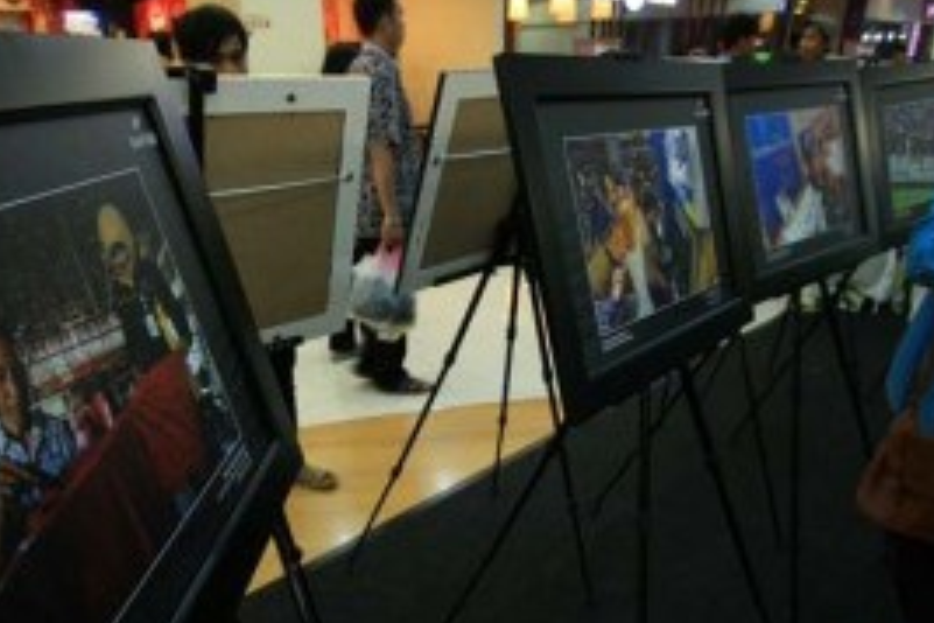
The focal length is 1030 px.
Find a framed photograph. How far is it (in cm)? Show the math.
Position in the image: (624, 215)
Opposite edges: (603, 61), (645, 383)
Apparent size = √((645 - 603)² + (383 - 61)²) = 325 px
True size ≈ 55.1 cm
Distance = focal length · true size / apparent size = 1030 · 55.1 / 325 = 174.6 cm
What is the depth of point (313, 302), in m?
2.435
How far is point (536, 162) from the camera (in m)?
1.560
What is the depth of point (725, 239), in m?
2.058
